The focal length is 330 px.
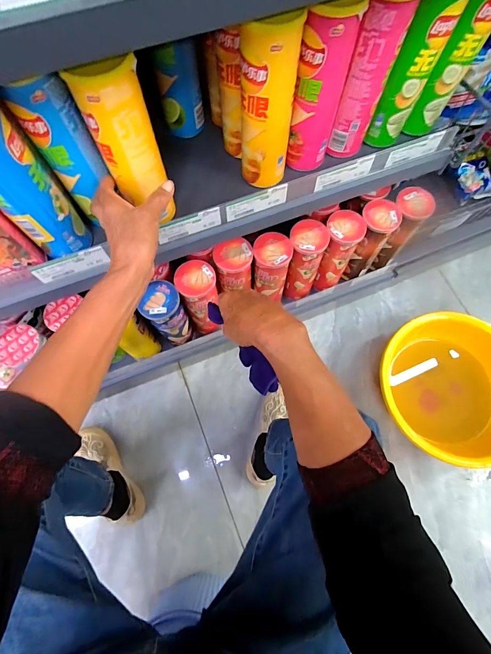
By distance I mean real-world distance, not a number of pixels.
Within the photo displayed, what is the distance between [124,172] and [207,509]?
2.328 feet

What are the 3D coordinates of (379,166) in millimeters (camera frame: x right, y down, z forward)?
(208, -250, 508)

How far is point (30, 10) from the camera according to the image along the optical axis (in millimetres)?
218

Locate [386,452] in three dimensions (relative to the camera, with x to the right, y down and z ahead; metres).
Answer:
(0.336, 0.298, 0.777)

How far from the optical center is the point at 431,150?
52.6 centimetres

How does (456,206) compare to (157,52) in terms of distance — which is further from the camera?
(456,206)

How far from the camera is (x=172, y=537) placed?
73.4 cm

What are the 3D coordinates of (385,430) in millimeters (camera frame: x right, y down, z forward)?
(336, 248, 783)

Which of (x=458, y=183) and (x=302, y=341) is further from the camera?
(x=458, y=183)

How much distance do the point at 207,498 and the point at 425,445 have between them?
1.617 feet

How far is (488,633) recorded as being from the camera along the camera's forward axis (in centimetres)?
64.5

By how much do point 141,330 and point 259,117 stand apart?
1.291 ft

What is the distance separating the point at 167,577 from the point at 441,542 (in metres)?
0.598

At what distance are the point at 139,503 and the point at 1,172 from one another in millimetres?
678

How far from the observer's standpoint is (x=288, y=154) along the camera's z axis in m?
0.502

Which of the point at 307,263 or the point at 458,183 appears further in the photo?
the point at 458,183

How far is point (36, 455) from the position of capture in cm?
26.6

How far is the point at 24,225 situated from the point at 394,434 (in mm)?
816

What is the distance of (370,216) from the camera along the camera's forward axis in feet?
1.980

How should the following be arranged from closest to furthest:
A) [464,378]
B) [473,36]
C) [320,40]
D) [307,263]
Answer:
[320,40], [473,36], [307,263], [464,378]

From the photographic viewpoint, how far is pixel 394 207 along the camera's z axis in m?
0.609

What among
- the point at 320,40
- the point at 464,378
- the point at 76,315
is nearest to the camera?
the point at 76,315

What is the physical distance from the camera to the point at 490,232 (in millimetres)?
924
